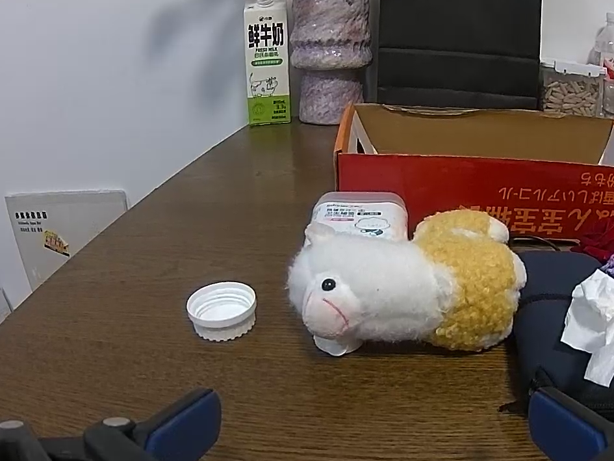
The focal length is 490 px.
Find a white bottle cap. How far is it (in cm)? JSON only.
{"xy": [222, 310], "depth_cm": 27.0}
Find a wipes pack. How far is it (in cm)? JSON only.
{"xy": [360, 218], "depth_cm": 31.6}
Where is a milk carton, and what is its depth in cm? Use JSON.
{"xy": [268, 58], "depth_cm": 75.6}
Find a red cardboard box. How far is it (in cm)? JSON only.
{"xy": [510, 192], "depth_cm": 35.4}
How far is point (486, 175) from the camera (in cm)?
34.7
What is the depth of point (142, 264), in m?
0.355
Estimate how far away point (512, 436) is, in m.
0.210
